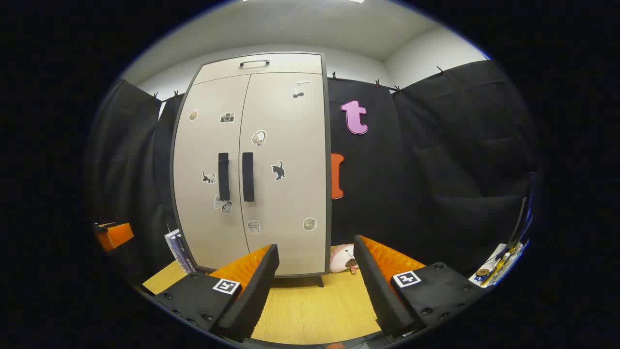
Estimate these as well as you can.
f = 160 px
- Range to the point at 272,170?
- Approx. 43.5 centimetres
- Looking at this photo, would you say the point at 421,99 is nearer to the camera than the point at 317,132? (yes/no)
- No
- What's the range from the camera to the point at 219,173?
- Approx. 38.7 centimetres
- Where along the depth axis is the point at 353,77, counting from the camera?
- Approx. 110.2 centimetres
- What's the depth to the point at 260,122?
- Approx. 42.2 centimetres
